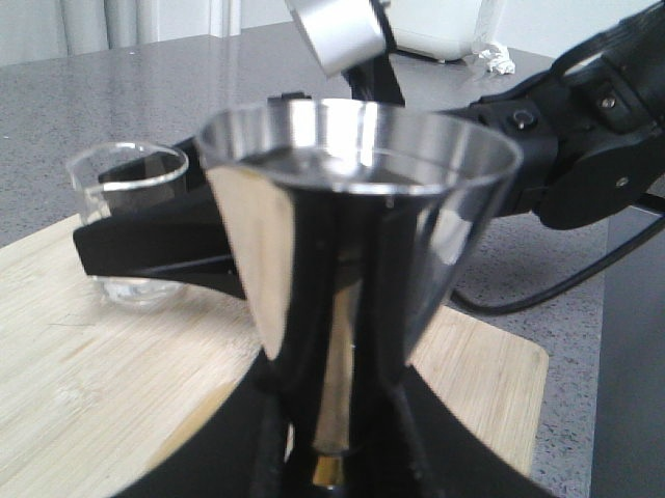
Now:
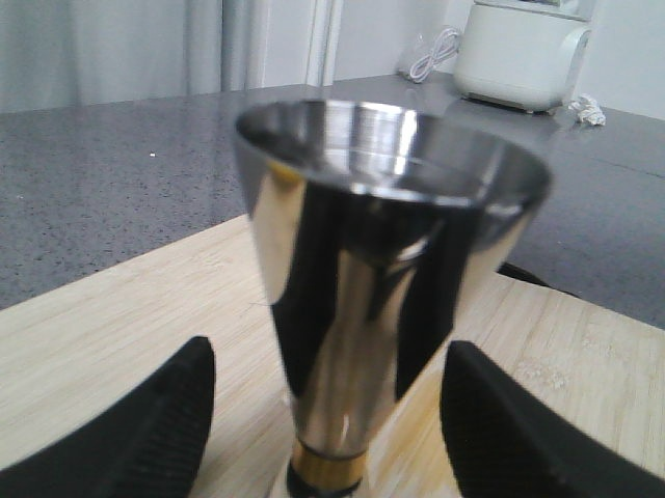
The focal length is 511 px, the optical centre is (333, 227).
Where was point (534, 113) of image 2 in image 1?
[446, 62]
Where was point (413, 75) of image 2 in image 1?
hidden
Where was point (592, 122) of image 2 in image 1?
[501, 71]
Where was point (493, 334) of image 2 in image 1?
hidden
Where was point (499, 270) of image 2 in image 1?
hidden
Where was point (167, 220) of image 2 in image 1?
[2, 219]
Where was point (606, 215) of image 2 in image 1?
hidden
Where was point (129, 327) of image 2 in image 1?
out of view
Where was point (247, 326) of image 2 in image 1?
[40, 350]
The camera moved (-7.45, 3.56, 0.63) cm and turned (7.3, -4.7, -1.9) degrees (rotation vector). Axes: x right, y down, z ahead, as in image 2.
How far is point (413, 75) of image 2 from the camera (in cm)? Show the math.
In image 1: hidden, so can't triangulate
Depth by eye ≈ 108.3 cm
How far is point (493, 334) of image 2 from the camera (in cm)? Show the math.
In image 1: hidden, so can't triangulate
Depth by eye ≈ 24.0 cm
